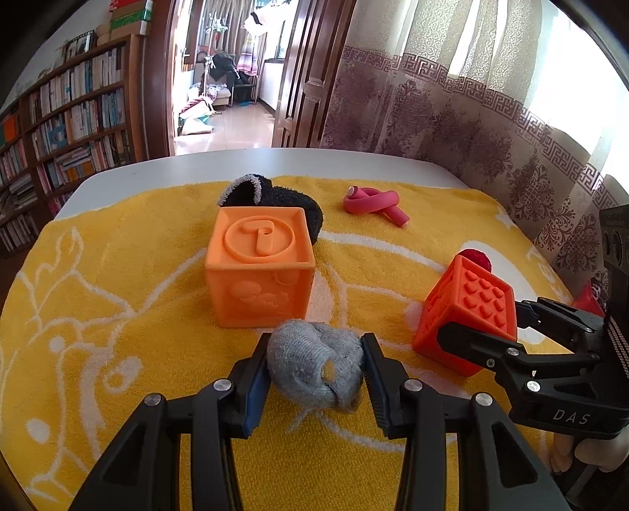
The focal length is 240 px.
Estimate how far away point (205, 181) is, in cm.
26.0
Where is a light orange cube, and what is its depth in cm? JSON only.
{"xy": [260, 256], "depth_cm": 12.2}
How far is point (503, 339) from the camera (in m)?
0.089
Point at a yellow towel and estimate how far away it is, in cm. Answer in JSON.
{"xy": [147, 322], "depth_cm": 12.8}
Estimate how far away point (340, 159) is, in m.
0.373
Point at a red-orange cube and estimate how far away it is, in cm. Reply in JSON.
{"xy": [468, 295], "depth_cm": 12.1}
